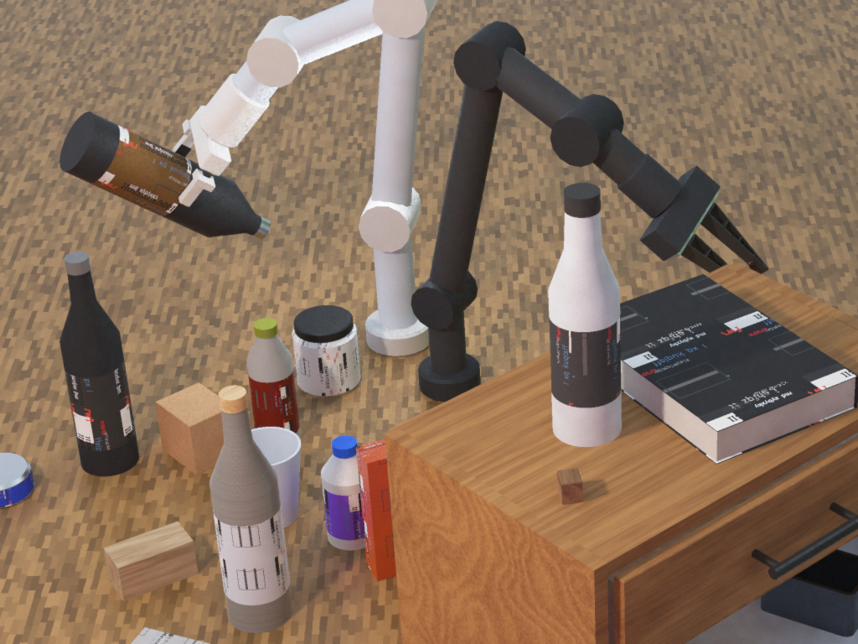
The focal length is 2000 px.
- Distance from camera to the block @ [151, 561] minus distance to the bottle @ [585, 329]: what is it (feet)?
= 2.2
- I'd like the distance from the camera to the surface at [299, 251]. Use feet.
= 10.1
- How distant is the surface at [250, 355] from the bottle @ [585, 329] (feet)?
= 3.2
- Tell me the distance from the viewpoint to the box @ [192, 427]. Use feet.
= 8.3
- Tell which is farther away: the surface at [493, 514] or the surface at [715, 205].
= surface at [715, 205]
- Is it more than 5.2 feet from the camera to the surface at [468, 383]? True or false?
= true
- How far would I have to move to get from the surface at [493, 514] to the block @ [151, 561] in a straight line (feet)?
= 2.6
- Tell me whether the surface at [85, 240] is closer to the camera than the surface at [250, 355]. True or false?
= false
